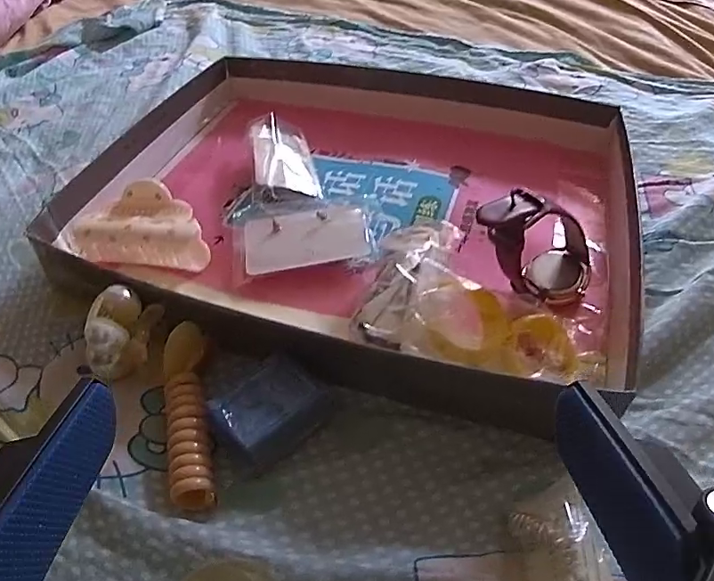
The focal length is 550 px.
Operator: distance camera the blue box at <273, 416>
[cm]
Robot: 20.4 centimeters
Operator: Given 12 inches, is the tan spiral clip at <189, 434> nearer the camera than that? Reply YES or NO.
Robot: YES
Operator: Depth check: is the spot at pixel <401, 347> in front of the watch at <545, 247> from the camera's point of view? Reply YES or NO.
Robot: YES
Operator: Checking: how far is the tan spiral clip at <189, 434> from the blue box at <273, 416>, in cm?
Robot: 3.5 centimeters
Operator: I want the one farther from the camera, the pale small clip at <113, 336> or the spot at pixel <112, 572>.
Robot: The pale small clip at <113, 336>
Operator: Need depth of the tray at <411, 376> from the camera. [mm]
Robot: 209 millimeters
